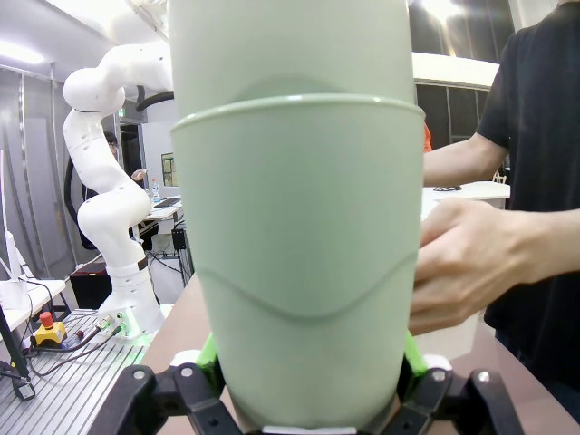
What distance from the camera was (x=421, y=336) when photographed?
45.4cm

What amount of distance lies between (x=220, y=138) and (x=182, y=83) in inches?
0.81

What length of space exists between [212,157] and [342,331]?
0.050 meters

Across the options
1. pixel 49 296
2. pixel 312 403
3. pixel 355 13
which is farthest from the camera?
pixel 49 296

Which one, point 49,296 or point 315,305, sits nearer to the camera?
point 315,305

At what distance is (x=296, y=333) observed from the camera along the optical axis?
0.077 m

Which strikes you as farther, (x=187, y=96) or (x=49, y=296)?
(x=49, y=296)

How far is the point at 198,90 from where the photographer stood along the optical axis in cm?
7.0

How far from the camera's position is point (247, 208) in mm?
69

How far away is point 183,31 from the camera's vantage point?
0.068 meters

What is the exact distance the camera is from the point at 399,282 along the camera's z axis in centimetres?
8.0

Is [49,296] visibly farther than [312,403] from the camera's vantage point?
Yes

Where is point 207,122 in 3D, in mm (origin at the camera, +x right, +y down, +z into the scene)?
(-16, -22, 67)

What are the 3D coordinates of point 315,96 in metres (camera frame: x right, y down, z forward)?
(0.007, -0.025, 0.061)

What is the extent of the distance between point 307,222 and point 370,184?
1.6 cm

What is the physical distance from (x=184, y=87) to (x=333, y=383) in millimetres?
85

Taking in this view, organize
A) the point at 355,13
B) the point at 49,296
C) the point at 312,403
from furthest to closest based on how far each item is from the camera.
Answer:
the point at 49,296, the point at 312,403, the point at 355,13

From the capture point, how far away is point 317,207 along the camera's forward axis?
6.7 centimetres

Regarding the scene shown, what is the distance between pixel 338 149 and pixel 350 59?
0.067ft

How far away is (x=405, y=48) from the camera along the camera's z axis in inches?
2.76

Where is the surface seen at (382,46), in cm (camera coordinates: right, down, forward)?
(2.3, -4.1, 6.5)

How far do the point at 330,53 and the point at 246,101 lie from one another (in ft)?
0.066

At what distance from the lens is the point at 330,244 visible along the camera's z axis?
0.228 ft
